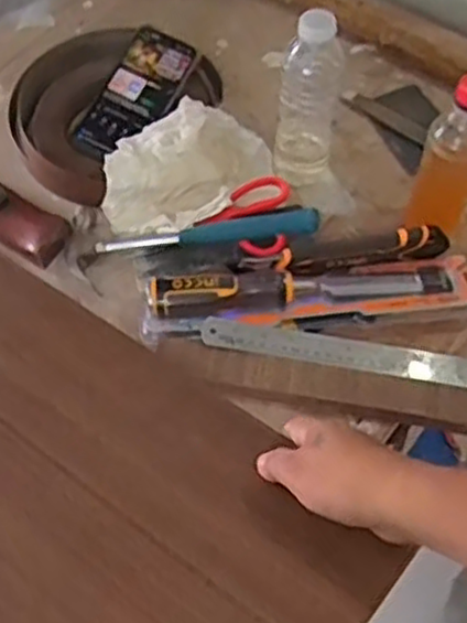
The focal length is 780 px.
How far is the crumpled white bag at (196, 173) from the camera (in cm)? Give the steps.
Endpoints: (111, 228), (255, 132)
True span ≈ 17.9 cm
Span in pixels = √((255 − 111)² + (228 − 132)²) = 173 px
Distance from the camera = focal length × true span ÷ span in pixels = 780 × 17.9 ÷ 173 = 80.7 cm
